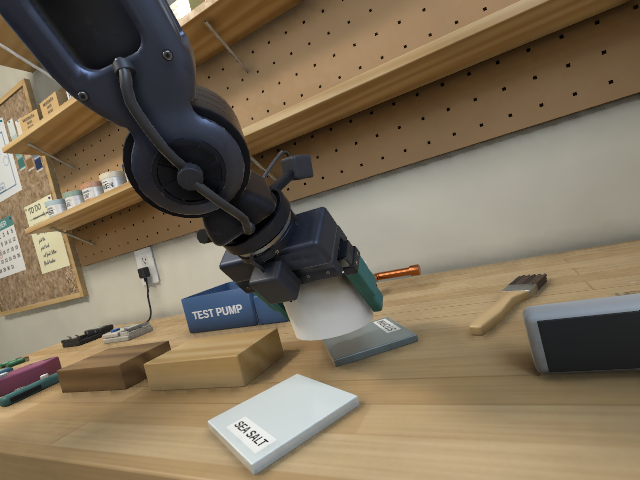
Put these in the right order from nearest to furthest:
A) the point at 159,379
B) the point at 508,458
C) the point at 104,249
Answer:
the point at 508,458, the point at 159,379, the point at 104,249

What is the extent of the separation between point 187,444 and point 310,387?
0.116m

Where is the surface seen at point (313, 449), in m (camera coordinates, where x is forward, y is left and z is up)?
(0.254, 0.005, -0.150)

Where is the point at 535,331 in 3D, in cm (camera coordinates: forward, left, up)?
(26.7, -16.3, -6.9)

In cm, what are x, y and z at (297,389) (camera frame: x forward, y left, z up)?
(33.9, 2.2, -14.3)

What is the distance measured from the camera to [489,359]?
32.0cm

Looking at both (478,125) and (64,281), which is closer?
(478,125)

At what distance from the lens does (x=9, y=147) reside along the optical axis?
45.51 inches

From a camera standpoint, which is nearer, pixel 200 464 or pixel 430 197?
pixel 200 464

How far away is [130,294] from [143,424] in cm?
99.1

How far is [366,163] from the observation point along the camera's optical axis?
0.787 m

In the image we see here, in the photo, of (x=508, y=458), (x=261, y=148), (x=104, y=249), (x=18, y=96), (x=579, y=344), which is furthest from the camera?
(x=18, y=96)

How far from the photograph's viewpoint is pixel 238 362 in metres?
0.400

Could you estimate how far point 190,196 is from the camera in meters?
0.238

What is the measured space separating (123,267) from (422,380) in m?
1.206

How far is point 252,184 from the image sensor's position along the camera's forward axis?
0.284 metres

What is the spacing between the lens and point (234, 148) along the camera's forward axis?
0.769 ft

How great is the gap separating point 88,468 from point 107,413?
12.1 cm

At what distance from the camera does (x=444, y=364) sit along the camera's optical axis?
333mm

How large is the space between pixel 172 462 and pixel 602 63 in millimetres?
813

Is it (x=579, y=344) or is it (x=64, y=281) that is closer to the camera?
(x=579, y=344)

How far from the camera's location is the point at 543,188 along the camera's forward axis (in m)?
0.661

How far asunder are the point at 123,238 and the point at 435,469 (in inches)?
48.46
